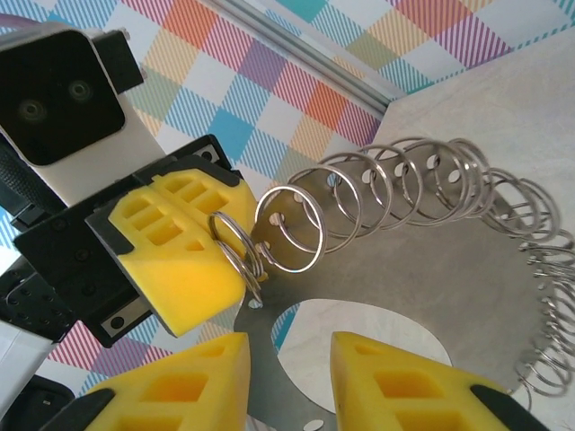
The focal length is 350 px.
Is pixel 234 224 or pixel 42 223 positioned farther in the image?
pixel 42 223

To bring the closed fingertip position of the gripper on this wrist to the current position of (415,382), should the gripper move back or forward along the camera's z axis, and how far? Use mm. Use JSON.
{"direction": "back", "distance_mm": 22}

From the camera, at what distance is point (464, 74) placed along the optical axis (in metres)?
0.610

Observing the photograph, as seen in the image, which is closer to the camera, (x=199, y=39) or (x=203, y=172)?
(x=203, y=172)

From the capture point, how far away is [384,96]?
0.850 m

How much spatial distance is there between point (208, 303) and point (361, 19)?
0.677m

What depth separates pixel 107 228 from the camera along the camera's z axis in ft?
0.400

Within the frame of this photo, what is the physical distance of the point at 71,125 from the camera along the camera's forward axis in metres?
0.135

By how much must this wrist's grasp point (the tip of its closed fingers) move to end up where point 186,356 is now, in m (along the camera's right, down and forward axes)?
(-0.022, -0.005, -0.017)

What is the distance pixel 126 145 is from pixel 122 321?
0.081 metres

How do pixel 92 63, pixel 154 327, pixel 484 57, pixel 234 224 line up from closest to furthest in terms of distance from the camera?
1. pixel 234 224
2. pixel 92 63
3. pixel 484 57
4. pixel 154 327

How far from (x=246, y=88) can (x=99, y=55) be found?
26.66 inches

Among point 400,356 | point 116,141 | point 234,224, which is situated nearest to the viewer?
point 400,356

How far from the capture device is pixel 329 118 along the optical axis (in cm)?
84.3

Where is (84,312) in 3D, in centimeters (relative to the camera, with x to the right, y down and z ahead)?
(-8.5, 4.1, 15.0)

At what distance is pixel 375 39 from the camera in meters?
0.672

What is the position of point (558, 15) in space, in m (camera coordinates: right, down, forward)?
(0.366, -0.268, 0.468)

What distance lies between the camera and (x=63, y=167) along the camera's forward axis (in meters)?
0.141

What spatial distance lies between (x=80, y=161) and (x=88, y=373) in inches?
28.50

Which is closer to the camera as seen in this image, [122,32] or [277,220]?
[277,220]

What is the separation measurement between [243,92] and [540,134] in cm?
56.1

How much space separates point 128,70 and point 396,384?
15.1 cm

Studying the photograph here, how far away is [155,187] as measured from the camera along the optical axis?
0.139 metres

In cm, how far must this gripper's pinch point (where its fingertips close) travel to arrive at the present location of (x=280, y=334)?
77.3

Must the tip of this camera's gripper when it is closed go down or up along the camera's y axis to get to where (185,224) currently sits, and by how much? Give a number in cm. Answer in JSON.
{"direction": "up", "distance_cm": 3.2}

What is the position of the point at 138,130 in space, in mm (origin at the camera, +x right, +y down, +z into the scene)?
(-65, -39, 159)

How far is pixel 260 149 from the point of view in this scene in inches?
31.25
